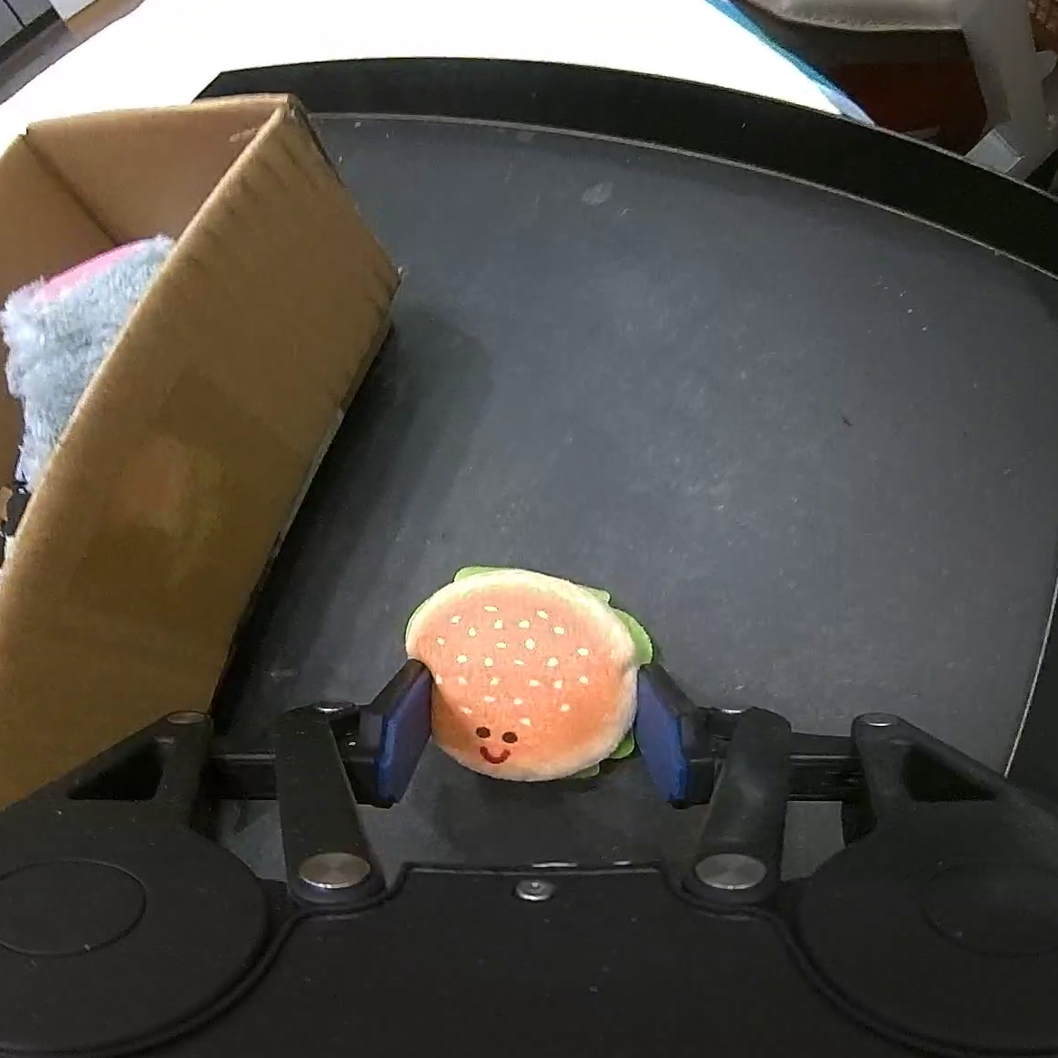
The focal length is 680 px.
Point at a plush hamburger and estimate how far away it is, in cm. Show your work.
Pixel: (534, 658)
Opposite edges: (496, 777), (546, 575)
Size in pixels = sqrt((546 - 496)**2 + (777 - 575)**2) = 208 px
Actual size ~ 4.2 cm
Depth = focal length * actual size / size in pixels = 680 * 4.2 / 208 = 13.7 cm
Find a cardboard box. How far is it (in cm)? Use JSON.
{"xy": [197, 437], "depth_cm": 14.1}
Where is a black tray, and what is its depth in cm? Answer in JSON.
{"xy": [790, 380], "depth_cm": 18.8}
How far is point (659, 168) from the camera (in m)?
0.223
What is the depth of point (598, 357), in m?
0.203
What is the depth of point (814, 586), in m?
0.169
